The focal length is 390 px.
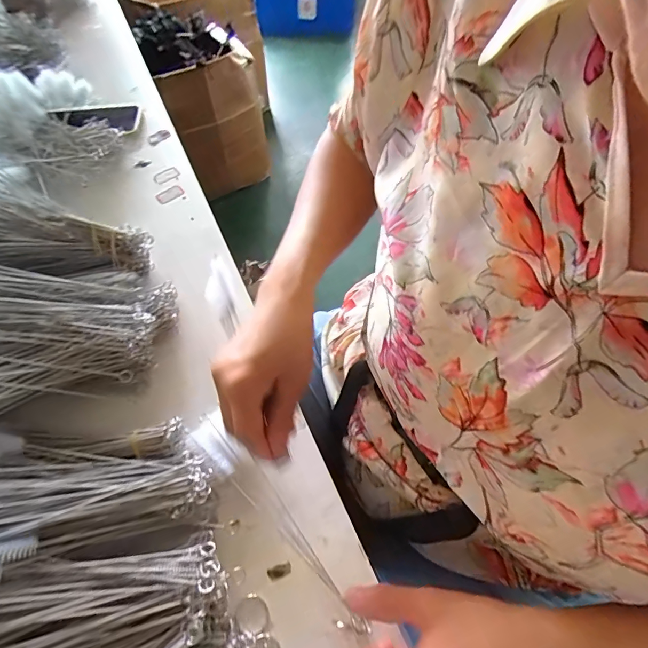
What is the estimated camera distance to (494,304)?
0.641 ft

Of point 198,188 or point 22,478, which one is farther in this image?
point 198,188

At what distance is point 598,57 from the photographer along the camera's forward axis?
0.143m

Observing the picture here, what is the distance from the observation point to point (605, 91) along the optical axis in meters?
0.143

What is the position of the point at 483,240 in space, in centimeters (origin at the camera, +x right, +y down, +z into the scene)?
(7.6, -4.0, 19.3)

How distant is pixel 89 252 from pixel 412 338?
34.9 cm

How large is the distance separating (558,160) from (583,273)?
45 mm

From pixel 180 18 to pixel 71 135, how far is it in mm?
1060

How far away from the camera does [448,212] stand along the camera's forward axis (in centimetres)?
20.4

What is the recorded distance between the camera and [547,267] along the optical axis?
17.1cm

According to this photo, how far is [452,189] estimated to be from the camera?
0.654 ft

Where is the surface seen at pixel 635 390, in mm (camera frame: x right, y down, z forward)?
(130, 28, 169)

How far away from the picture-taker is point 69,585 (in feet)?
0.823

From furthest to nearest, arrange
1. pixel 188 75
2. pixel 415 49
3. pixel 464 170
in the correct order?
pixel 188 75 → pixel 415 49 → pixel 464 170

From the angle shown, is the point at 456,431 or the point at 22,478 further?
the point at 22,478

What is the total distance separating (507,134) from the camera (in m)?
0.176

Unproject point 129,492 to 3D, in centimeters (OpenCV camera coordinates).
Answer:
(-14.6, 12.7, 29.1)

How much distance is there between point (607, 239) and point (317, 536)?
0.284 meters

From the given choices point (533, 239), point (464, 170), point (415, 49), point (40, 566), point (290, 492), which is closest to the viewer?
point (533, 239)

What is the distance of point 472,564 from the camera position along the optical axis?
13.30 inches

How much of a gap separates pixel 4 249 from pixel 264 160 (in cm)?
144.1

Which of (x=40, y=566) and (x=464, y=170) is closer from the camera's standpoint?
(x=464, y=170)

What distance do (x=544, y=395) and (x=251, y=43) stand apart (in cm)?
178.5
